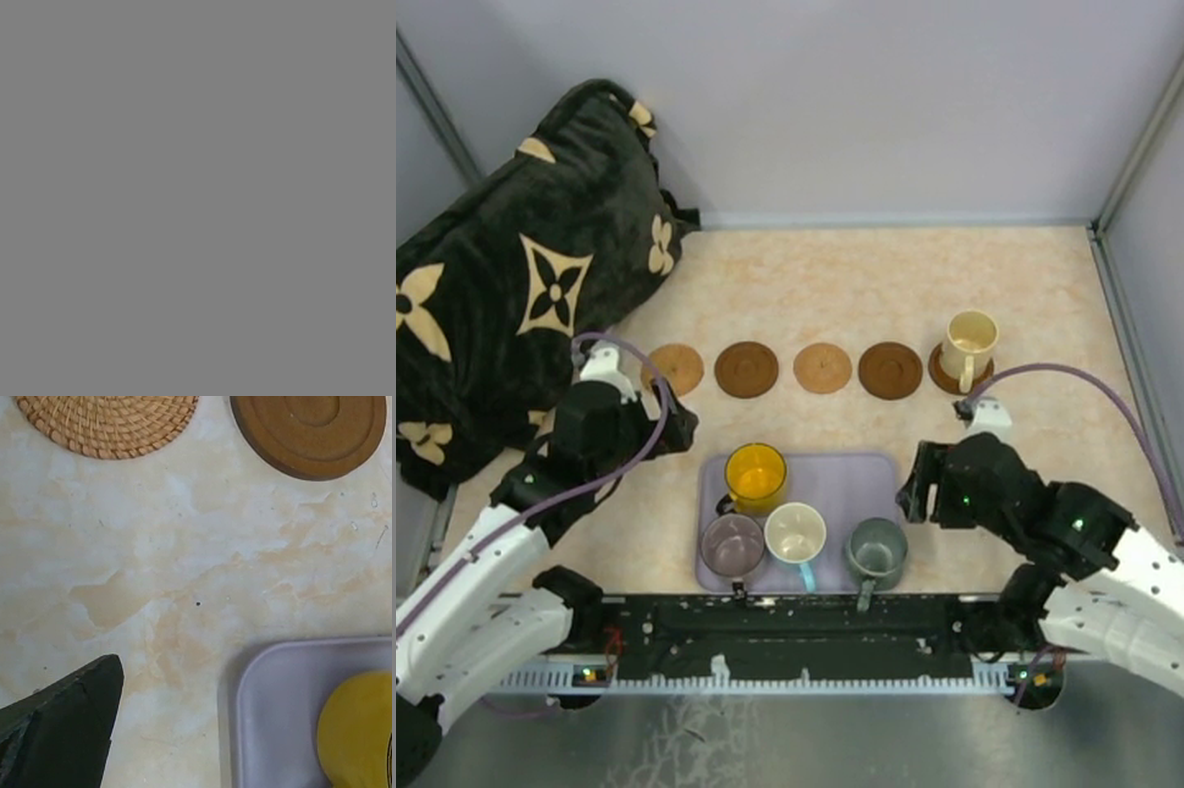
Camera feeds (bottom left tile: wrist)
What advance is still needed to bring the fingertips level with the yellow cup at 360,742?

0.024 m.

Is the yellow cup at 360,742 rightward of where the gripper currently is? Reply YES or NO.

YES.

